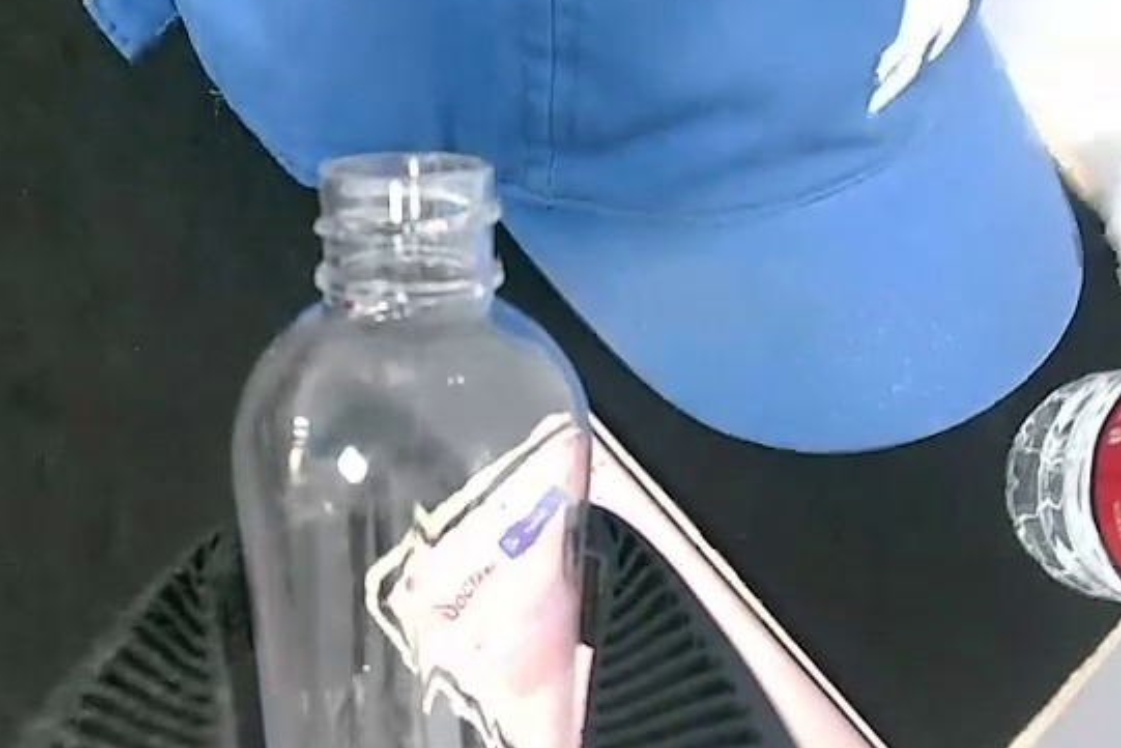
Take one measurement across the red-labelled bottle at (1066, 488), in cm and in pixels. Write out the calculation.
Physical size ≈ 5.4 cm
Edges: (1066, 384), (1066, 585)
Size in the image = 585 − 384 = 201 px
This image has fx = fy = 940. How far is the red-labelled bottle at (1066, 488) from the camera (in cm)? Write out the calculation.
Depth = focal length × physical size ÷ size in the image = 940 × 5.4 ÷ 201 = 25.3 cm
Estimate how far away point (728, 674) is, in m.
0.100
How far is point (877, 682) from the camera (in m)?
0.253
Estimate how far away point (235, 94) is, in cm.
21.8
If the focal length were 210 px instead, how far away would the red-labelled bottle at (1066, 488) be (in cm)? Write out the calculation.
Depth = focal length × physical size ÷ size in the image = 210 × 5.4 ÷ 201 = 5.6 cm
